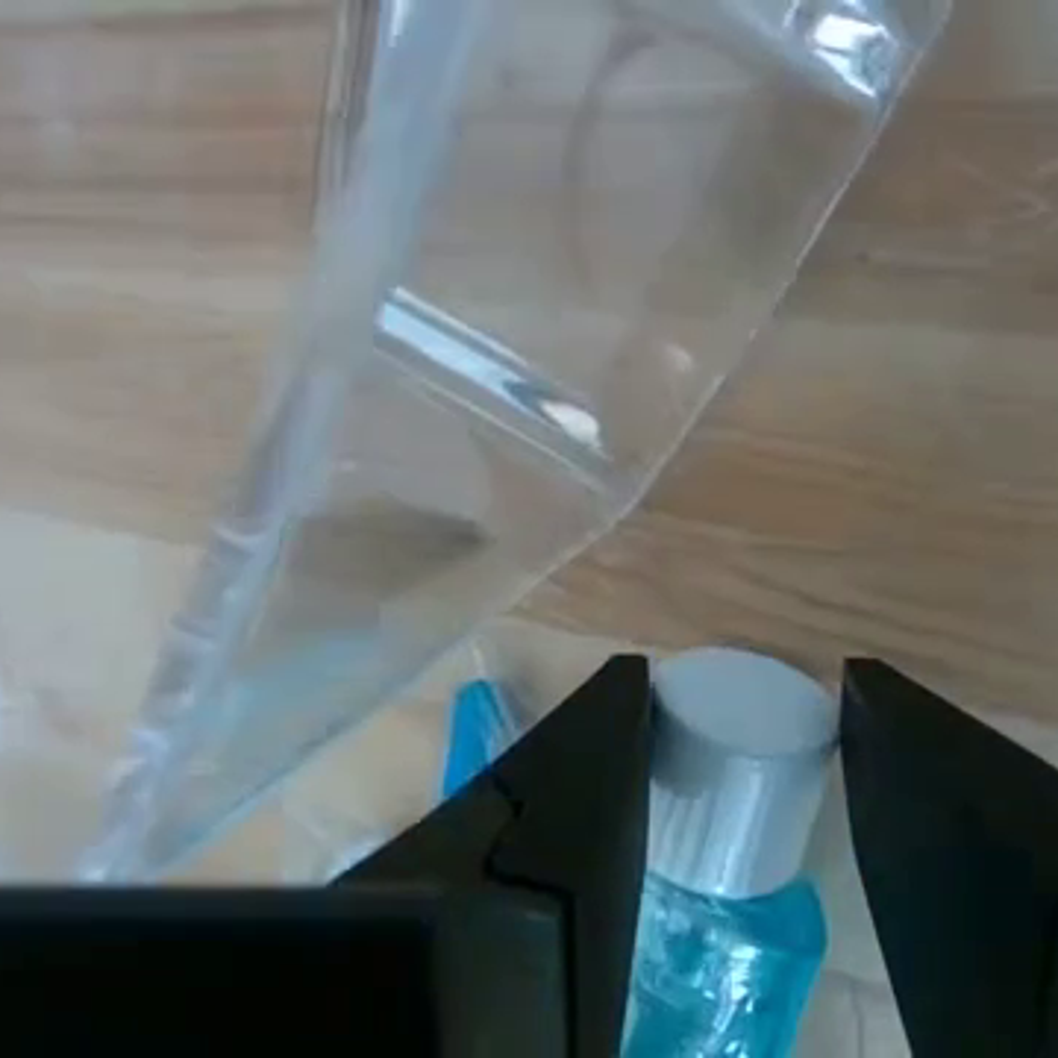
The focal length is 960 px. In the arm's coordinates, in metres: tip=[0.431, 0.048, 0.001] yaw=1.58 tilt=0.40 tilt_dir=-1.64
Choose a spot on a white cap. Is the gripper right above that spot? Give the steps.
White cap: at (745, 709)
Where the gripper would land: (747, 693)
Gap right in the picture ~ 0.001 m
Gap up in the picture ~ 0.000 m
Picture right, in the arm's axes = (cos(yaw), sin(yaw)) = (cos(1.58), sin(1.58)) = (-0.009, 1.000)
Picture up, in the arm's axes = (-sin(yaw), cos(yaw)) = (-1.000, -0.009)
Move = gap right * picture right + gap up * picture up = 0.001 * (-0.009, 1.000) + 0.000 * (-1.000, -0.009) = (0.000, 0.001) m
Target = tip + move = (0.431, 0.048) + (0.000, 0.001) = (0.431, 0.049) m
Distance to move = sqrt(0.000**2 + 0.001**2) = 0.001 m
Lined up (within 0.02 m)? 0.001 < 0.02, so yes
